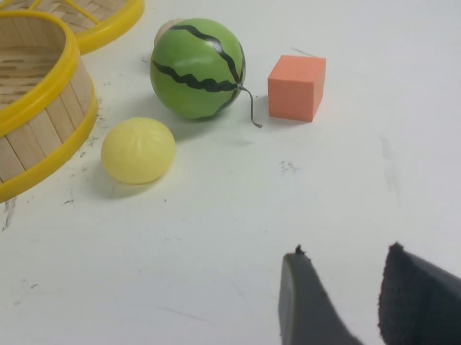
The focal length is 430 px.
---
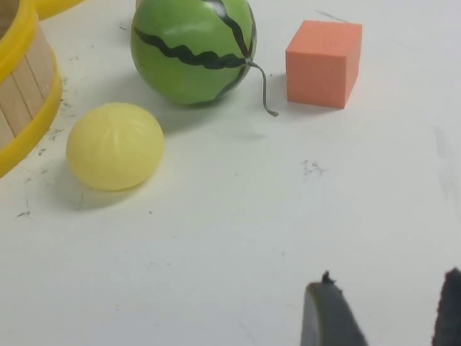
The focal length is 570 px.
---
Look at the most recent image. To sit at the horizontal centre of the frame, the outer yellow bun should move right.
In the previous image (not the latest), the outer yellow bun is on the left.
